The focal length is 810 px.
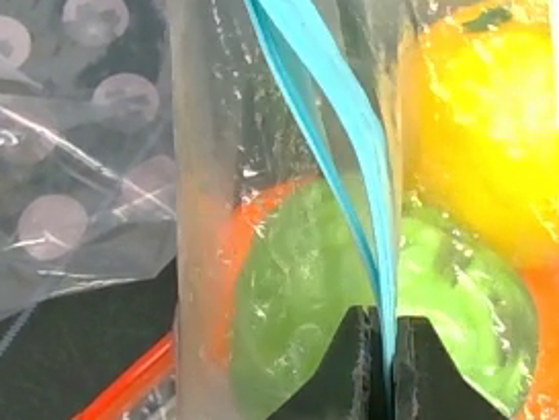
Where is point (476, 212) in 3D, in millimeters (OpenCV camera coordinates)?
(47, 0, 189)

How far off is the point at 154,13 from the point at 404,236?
0.710ft

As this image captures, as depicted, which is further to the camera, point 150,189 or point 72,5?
point 72,5

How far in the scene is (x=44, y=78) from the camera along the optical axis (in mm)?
338

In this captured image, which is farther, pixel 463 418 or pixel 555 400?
pixel 555 400

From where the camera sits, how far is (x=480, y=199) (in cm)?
18.9

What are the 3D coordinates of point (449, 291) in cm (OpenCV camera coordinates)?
(3.5, 1.7, 16.3)

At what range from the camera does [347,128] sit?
12.6cm

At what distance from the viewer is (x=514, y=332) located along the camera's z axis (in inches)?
6.60

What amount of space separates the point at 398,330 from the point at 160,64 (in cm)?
23.7

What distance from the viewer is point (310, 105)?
5.05 inches

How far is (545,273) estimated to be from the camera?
0.18 m

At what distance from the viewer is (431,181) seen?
19.1cm

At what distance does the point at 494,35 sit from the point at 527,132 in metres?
0.03

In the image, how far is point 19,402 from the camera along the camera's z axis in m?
0.30

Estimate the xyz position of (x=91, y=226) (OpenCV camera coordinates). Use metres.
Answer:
(-0.069, 0.006, 0.316)

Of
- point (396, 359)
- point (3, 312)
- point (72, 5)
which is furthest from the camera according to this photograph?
point (72, 5)

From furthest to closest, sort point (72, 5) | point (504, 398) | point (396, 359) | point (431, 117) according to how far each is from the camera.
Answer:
point (72, 5), point (431, 117), point (504, 398), point (396, 359)

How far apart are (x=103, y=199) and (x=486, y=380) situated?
19.6 centimetres

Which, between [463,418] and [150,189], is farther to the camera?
[150,189]

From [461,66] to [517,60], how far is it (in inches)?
0.53

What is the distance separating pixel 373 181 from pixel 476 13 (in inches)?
3.49

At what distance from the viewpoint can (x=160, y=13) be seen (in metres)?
0.35
